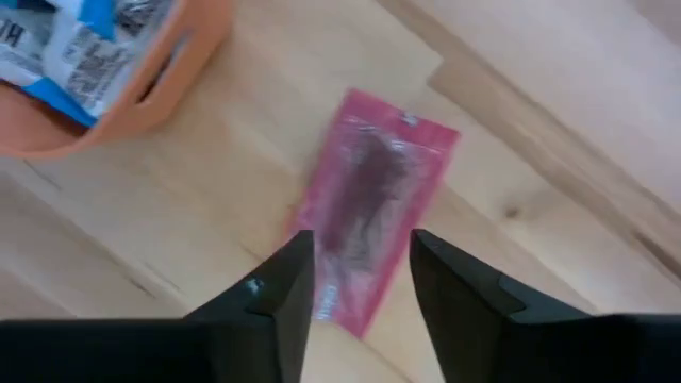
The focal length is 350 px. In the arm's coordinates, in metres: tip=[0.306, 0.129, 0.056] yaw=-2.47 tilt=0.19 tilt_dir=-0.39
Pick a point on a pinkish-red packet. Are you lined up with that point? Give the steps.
Pinkish-red packet: pixel (370, 202)
Where the gripper would land: (373, 205)
Offset right in the picture ~ -0.001 m
Offset up in the picture ~ 0.001 m
Picture right, in the arm's axes = (cos(yaw), sin(yaw)) = (cos(-2.47), sin(-2.47)) = (-0.783, -0.622)
Picture up, in the arm's axes = (-sin(yaw), cos(yaw)) = (0.622, -0.783)
Move = offset right * picture right + offset up * picture up = -0.001 * (-0.783, -0.622) + 0.001 * (0.622, -0.783) = (0.001, 0.000) m
Goal = tip + move = (0.306, 0.129) + (0.001, 0.000) = (0.307, 0.129) m
Length of the move = sqrt(0.001**2 + 0.000**2) = 0.001 m
Lined up (within 0.02 m)? 0.001 < 0.02, so yes
